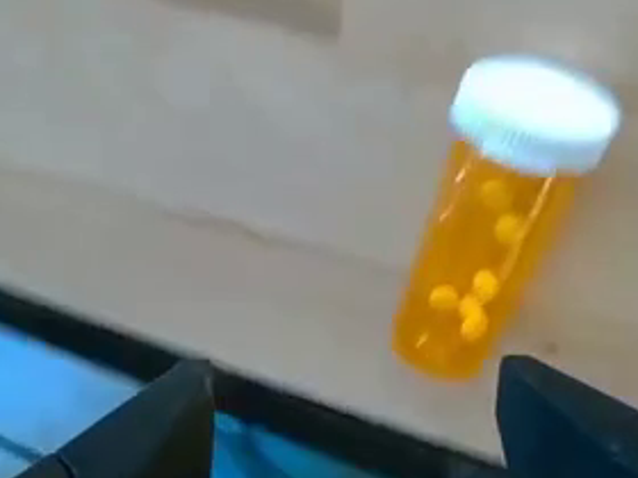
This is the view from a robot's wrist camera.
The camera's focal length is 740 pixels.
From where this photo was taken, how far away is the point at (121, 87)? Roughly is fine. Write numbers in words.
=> one hundred eighty-nine millimetres
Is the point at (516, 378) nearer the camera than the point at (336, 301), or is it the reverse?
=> the point at (516, 378)
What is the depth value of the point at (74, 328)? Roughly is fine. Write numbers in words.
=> two hundred fifty-one millimetres
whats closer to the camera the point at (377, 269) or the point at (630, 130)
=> the point at (630, 130)
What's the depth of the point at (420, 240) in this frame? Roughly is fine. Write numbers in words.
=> one hundred sixty-seven millimetres
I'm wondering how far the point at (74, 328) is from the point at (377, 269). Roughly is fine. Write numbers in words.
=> one hundred twenty-five millimetres
